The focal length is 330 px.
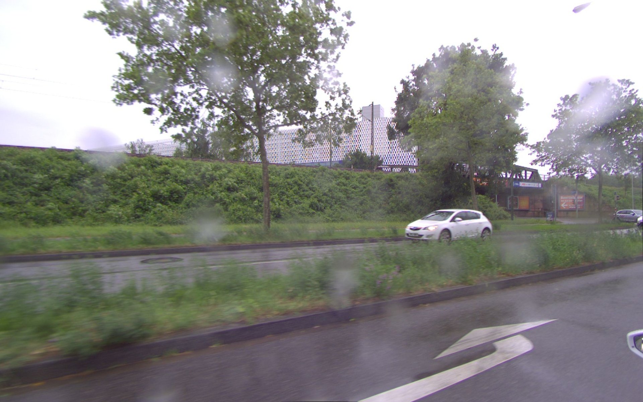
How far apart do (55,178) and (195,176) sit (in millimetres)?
8937

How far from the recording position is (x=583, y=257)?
322 inches

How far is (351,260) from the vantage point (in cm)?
567

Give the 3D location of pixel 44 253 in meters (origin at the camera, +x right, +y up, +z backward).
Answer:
(-7.63, -1.30, -9.00)

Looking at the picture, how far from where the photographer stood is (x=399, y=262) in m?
6.75

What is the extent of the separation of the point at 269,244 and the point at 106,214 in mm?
15490

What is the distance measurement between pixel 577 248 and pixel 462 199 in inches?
1104

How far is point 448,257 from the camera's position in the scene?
20.8 ft

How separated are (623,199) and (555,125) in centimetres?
4213

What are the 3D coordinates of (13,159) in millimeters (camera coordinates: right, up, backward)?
(-21449, 2915, -22773)

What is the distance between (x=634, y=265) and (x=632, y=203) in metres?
68.3

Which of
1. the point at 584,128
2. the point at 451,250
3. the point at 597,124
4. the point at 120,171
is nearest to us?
the point at 451,250

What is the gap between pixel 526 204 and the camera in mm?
62484

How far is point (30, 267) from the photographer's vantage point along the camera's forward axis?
9.02 meters

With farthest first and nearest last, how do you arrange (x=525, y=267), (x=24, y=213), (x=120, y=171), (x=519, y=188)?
1. (x=519, y=188)
2. (x=120, y=171)
3. (x=24, y=213)
4. (x=525, y=267)

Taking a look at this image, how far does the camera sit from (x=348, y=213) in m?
30.0

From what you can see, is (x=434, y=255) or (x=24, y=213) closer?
(x=434, y=255)

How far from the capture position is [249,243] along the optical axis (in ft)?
38.9

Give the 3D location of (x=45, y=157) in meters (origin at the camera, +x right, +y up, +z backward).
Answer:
(-19.89, 3.13, -23.57)

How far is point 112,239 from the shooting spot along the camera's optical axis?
1025 cm

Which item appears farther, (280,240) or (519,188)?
(519,188)

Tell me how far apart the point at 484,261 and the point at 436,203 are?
28050 mm

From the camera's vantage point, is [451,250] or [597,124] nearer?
[451,250]
